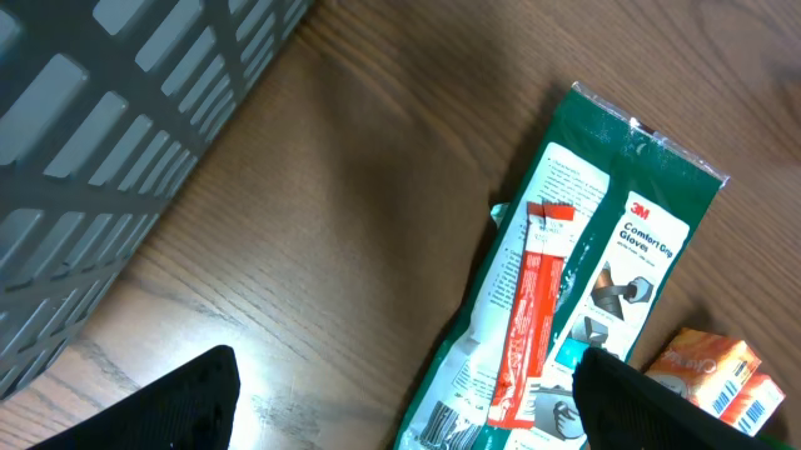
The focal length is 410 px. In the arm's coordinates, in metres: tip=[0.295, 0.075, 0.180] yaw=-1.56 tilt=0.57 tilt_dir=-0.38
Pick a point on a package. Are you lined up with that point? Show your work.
Package: at (610, 169)
Spot straight below the gripper: (335, 293)
Error right in the image ≈ 0.180 m
Error up in the image ≈ 0.086 m
Image right, in the arm's axes = (cos(yaw), sin(yaw)) = (cos(-1.56), sin(-1.56)) = (0.011, -1.000)
Image up, in the arm's axes = (-sin(yaw), cos(yaw)) = (1.000, 0.011)
Move = error right × image right + error up × image up = 0.180 × (0.011, -1.000) + 0.086 × (1.000, 0.011) = (0.088, -0.179) m
New position = tip + move = (0.295, 0.075) + (0.088, -0.179) = (0.383, -0.104) m
Distance to move = √(0.088² + (-0.179)²) = 0.199 m
Lined up (within 0.02 m)? 0.199 ≥ 0.02, so no
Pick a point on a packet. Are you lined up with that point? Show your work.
Packet: at (757, 400)
Spot straight below the gripper: (335, 293)
Error right in the image ≈ 0.294 m
Error up in the image ≈ -0.076 m
Image right, in the arm's axes = (cos(yaw), sin(yaw)) = (cos(-1.56), sin(-1.56)) = (0.011, -1.000)
Image up, in the arm's axes = (-sin(yaw), cos(yaw)) = (1.000, 0.011)
Move = error right × image right + error up × image up = 0.294 × (0.011, -1.000) + (-0.076) × (1.000, 0.011) = (-0.073, -0.295) m
New position = tip + move = (0.295, 0.075) + (-0.073, -0.295) = (0.222, -0.220) m
Distance to move = √((-0.073)² + (-0.295)²) = 0.304 m
Lined up (within 0.02 m)? 0.304 ≥ 0.02, so no
